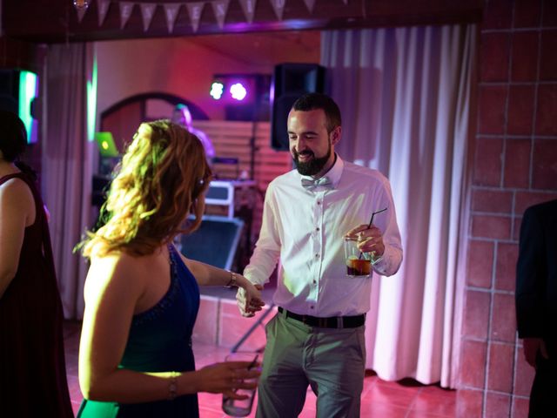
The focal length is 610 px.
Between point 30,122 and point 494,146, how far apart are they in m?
3.45

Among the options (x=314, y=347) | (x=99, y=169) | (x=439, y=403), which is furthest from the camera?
(x=99, y=169)

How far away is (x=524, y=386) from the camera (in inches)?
126

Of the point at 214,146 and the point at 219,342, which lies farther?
the point at 214,146

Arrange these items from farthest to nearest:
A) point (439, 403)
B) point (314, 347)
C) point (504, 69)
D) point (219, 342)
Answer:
1. point (219, 342)
2. point (439, 403)
3. point (504, 69)
4. point (314, 347)

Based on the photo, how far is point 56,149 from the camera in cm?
529

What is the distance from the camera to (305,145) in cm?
218

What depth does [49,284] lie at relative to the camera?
2432 mm

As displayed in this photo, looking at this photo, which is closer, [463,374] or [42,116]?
[463,374]

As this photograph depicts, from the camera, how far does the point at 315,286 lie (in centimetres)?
218

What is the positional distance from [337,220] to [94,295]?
1.15 meters

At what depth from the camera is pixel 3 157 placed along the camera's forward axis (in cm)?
232

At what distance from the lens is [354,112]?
426 cm

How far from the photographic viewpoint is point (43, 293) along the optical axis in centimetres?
240

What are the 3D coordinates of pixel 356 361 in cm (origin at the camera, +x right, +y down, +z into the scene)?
(27, 53, 211)

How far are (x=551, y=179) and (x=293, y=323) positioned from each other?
5.66ft

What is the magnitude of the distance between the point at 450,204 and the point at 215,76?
7.00 meters

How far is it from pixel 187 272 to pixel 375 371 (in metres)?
3.12

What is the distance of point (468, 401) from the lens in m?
3.33

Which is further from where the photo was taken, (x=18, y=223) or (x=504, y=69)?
(x=504, y=69)

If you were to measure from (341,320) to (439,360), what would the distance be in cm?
227

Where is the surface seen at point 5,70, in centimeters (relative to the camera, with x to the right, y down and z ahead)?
(-209, -106, 468)

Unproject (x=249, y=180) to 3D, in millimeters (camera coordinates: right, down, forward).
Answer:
(-400, -388, 8375)
